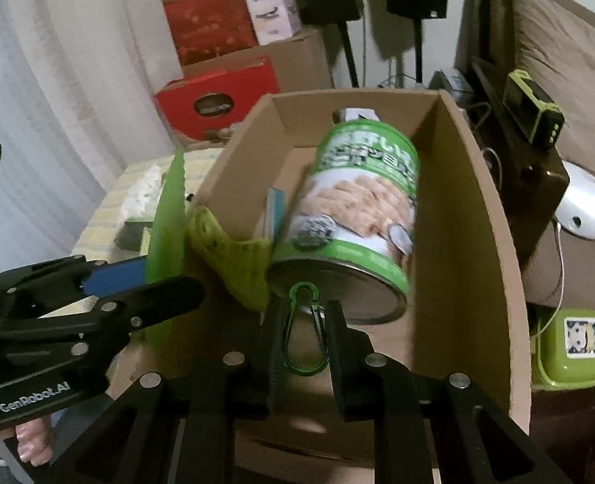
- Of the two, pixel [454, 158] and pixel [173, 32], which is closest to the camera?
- Pixel [454, 158].
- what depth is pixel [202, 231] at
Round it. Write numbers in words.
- Eight inches.
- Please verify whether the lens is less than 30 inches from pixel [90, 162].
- Yes.
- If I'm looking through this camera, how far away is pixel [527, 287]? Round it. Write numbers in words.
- Sixteen inches.
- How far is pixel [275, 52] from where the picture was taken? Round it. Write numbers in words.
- Twenty-two inches.
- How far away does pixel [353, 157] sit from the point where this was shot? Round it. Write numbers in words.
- Eight inches.
